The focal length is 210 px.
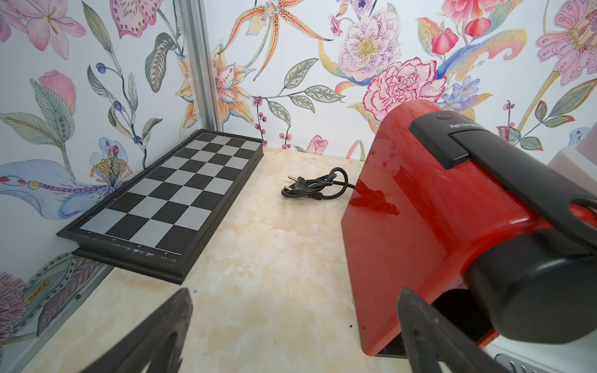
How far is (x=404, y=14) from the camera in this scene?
383mm

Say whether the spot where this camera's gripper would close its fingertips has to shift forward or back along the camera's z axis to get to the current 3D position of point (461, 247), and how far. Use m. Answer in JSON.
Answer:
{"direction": "forward", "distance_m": 0.028}

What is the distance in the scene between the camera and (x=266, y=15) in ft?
1.370

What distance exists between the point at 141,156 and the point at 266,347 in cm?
35.1

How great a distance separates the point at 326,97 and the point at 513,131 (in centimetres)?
41.7

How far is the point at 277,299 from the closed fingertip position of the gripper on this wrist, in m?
0.181

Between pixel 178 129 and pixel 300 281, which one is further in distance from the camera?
pixel 178 129

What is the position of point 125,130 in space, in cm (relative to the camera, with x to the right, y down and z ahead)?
(-27.2, -7.7, 33.4)

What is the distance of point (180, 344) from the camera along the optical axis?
0.280ft

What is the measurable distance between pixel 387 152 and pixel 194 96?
458 millimetres

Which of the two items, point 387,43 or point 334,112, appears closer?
point 387,43

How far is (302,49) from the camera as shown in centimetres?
43.9

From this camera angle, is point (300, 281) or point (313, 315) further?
point (300, 281)

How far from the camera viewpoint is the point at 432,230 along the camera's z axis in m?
0.146

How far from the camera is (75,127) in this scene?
0.266 meters

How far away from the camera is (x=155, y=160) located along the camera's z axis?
1.323ft

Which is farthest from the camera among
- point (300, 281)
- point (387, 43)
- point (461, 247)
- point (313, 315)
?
point (387, 43)

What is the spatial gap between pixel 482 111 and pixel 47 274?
2.522 ft

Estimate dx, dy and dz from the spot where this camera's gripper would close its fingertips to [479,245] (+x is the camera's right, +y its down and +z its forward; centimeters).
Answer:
(10.3, -1.7, 2.1)

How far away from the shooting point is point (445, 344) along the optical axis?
2.68 inches

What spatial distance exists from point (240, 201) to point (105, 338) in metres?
0.225

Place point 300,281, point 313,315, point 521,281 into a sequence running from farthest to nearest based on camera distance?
point 300,281
point 313,315
point 521,281

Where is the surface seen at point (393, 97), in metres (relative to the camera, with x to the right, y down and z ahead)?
(0.215, -0.174, 0.460)

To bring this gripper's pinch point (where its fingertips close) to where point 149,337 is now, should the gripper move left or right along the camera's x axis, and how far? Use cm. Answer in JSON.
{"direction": "left", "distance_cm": 4.7}

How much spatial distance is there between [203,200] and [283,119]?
29.2 cm

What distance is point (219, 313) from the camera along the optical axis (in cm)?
23.7

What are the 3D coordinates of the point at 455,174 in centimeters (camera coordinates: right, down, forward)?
(10.9, -0.4, 14.3)
